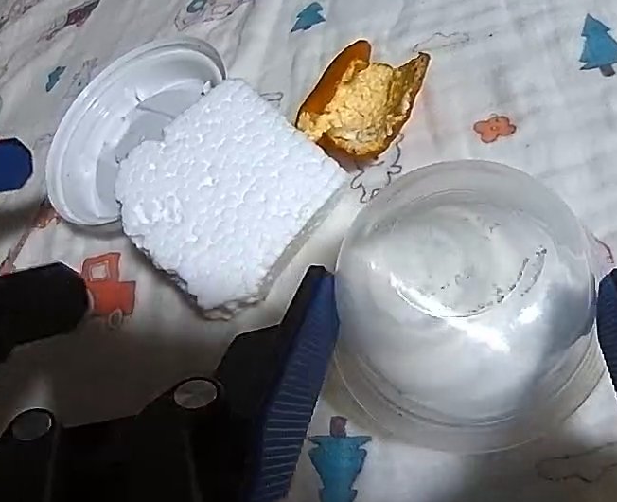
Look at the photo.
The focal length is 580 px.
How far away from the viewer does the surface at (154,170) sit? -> 0.183m
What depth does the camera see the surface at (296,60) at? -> 0.238m
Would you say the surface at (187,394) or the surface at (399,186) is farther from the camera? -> the surface at (399,186)
